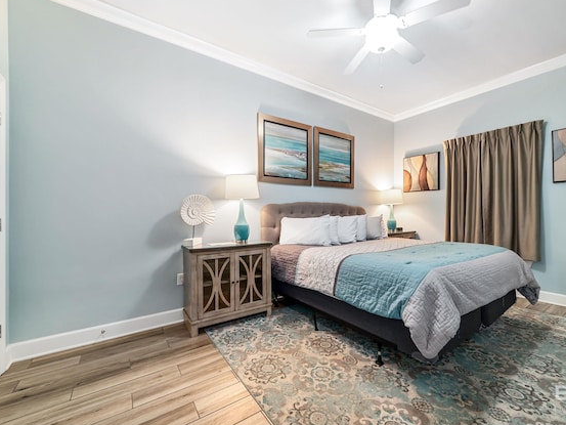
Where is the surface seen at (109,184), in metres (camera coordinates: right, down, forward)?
(-1.53, -0.25, 2.35)

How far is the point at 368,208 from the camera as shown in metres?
4.47

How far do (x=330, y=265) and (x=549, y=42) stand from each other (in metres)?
3.35

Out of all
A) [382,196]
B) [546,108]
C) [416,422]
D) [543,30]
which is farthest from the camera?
[382,196]

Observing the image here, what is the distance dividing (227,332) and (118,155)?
6.18 feet

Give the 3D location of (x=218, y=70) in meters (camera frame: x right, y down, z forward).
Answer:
(-0.71, -1.61, 2.93)

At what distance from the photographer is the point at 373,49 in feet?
7.46

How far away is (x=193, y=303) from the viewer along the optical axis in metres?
2.33

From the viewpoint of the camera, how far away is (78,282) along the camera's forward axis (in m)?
2.23

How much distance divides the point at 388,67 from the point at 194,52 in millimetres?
2268

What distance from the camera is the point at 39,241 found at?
2105 mm

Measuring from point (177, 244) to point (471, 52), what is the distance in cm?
385

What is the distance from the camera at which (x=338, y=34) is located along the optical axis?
7.00ft

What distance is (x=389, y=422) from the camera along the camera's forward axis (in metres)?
1.30

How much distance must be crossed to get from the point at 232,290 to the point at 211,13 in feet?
8.44

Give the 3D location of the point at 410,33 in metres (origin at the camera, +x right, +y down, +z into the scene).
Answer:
(1.30, -1.80, 2.51)

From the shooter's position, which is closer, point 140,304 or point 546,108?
point 140,304

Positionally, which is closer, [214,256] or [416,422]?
[416,422]

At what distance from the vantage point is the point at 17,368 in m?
1.93

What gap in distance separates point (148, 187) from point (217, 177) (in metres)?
0.70

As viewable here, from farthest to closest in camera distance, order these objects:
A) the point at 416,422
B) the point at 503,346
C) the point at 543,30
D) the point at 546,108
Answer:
the point at 546,108
the point at 543,30
the point at 503,346
the point at 416,422

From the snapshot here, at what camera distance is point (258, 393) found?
155cm

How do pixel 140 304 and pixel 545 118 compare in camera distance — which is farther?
pixel 545 118
